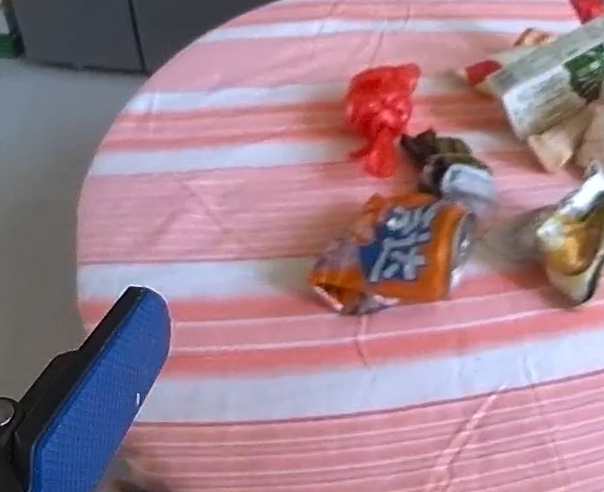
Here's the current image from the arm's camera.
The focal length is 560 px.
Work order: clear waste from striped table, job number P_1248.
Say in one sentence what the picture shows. A gripper finger reaches in near a table with a striped cloth, where a crushed can and other crumpled rubbish are lying.
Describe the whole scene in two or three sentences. A rounded table is covered with a pink, red and white striped cloth. On it are a squashed orange can, a crumpled red piece that looks like plastic, and other crumpled wrappers and packaging towards the right. A black and blue gripper finger is at the lower left, with a grey floor and dark grey furniture behind the table.
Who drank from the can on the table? The photo can't show that.
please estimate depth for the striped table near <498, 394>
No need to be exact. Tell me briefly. 11 inches, roughly.
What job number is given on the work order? P_1248
